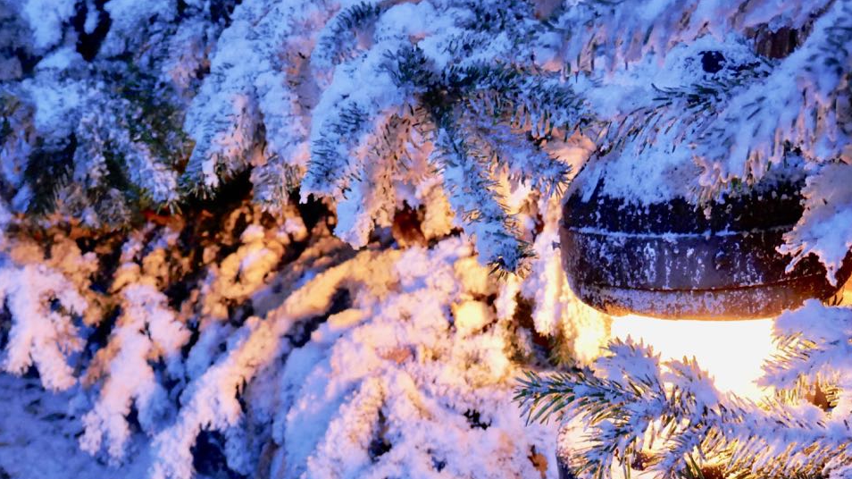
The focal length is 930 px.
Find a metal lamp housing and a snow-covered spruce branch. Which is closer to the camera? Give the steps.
Metal lamp housing: pixel (689, 256), depth ~ 64.4 cm
Snow-covered spruce branch: pixel (680, 421), depth ~ 57.0 cm
Comparison: 57.0 < 64.4
Answer: snow-covered spruce branch
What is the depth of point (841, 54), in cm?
41.3
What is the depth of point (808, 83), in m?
0.42
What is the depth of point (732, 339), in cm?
72.4
